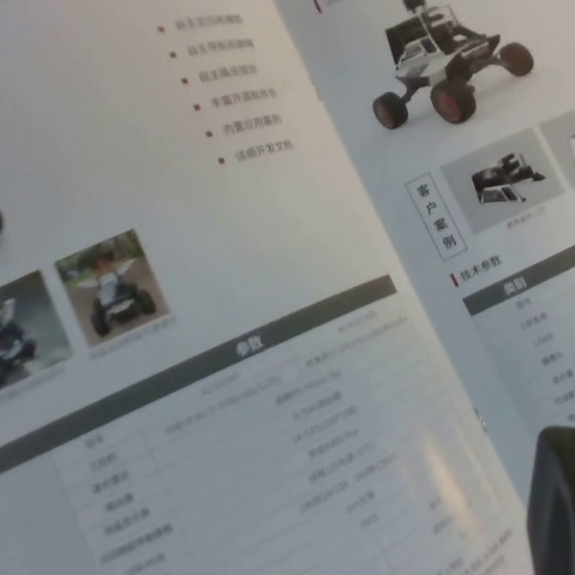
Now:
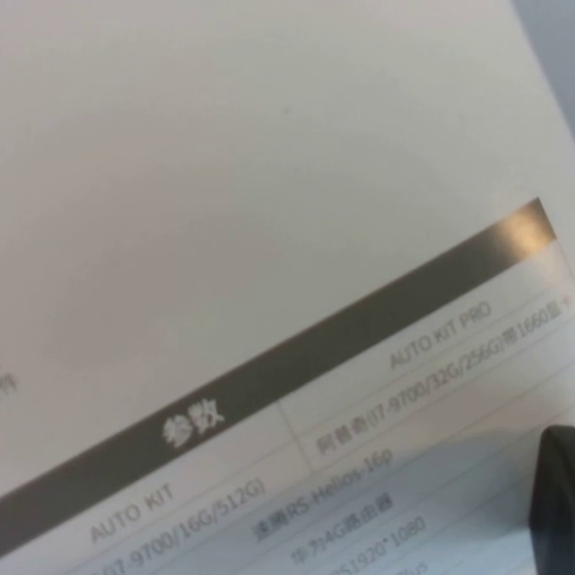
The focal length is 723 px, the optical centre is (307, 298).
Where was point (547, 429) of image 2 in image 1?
on the gripper
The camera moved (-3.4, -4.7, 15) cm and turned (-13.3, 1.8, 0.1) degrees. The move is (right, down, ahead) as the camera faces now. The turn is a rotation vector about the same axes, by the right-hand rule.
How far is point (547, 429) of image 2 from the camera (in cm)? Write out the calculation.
Match in image 1: it moves with the camera, so can't triangulate
Depth ~ 11.3 cm
